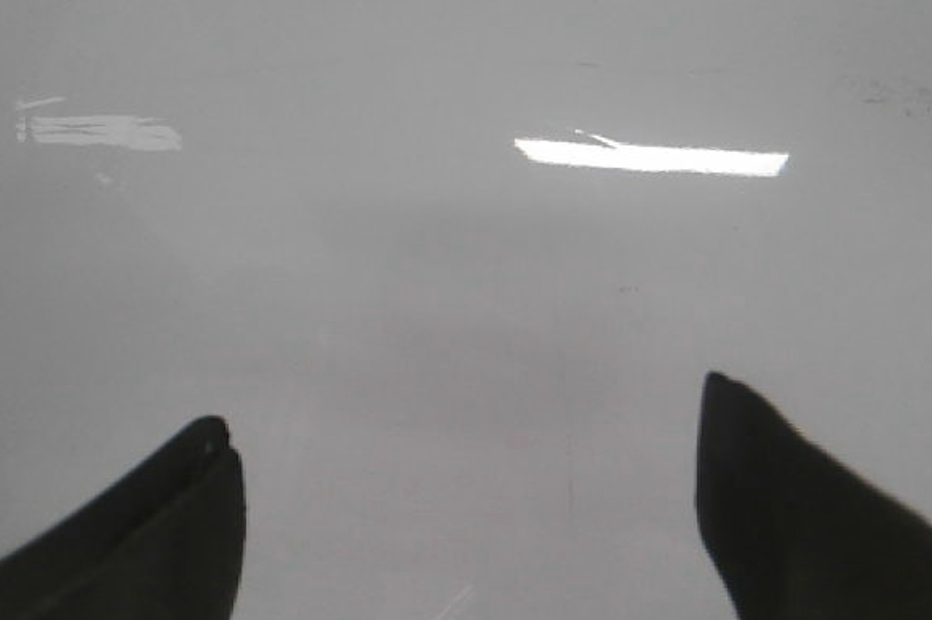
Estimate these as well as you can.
How much farther forward along the tool axis is the whiteboard seen at column 432, row 301 than the fingertips? In inches, please. Digits only.
Answer: 9.2
left shift needed to align gripper with the whiteboard seen at column 432, row 301? Yes or no?
Answer: yes
